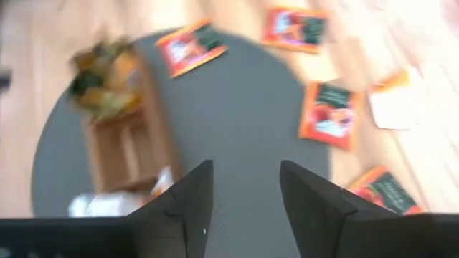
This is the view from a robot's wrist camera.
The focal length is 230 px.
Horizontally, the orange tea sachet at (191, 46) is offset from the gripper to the left.
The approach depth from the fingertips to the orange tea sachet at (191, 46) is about 24.7 centimetres.
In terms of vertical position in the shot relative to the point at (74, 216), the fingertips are further up.
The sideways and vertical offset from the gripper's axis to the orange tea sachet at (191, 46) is 6.0 centimetres to the left and 5.2 centimetres up.
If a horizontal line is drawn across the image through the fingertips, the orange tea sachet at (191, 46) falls above it.
